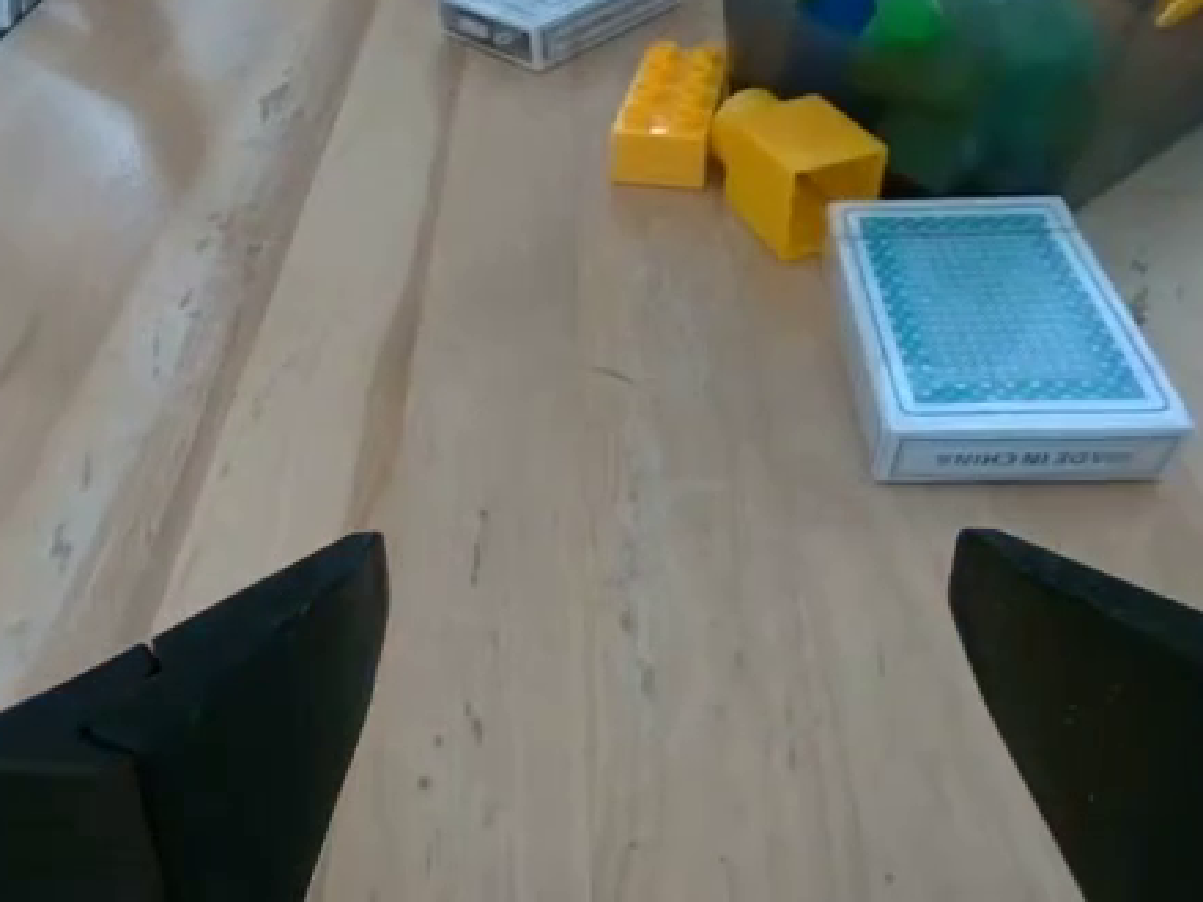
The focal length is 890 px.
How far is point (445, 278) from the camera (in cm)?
27.2
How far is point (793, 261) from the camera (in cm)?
26.9
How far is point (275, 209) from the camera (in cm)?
30.5
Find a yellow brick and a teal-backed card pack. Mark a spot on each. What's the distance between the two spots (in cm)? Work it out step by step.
Yellow brick: pixel (661, 130), depth ~ 29.1 cm
Teal-backed card pack: pixel (1012, 390), depth ~ 20.1 cm
Difference in the image plane ~ 11.3 cm
Depth difference = 29.1 - 20.1 = 9.0 cm
Straight-line distance = sqrt(difference in the image plane**2 + depth difference**2) = sqrt(11.3**2 + 9.0**2) = 14.4 cm
